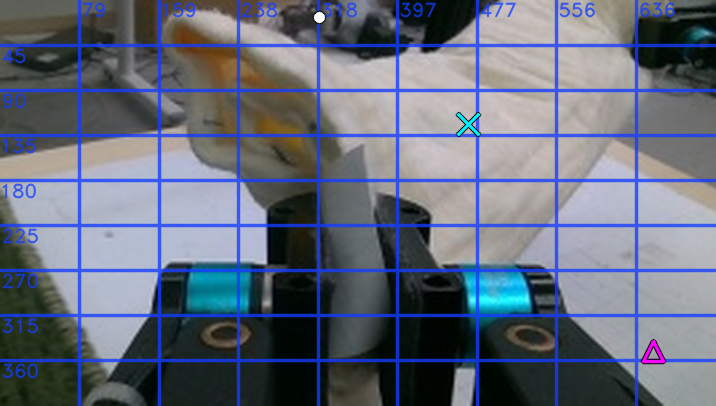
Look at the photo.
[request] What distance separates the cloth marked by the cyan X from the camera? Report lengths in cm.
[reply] 20.2 centimetres.
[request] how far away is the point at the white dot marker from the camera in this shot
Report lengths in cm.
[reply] 264.9 centimetres.
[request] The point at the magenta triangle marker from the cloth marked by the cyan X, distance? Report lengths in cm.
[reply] 28.3 centimetres.
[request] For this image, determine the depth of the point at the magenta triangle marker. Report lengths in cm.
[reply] 40.4 centimetres.
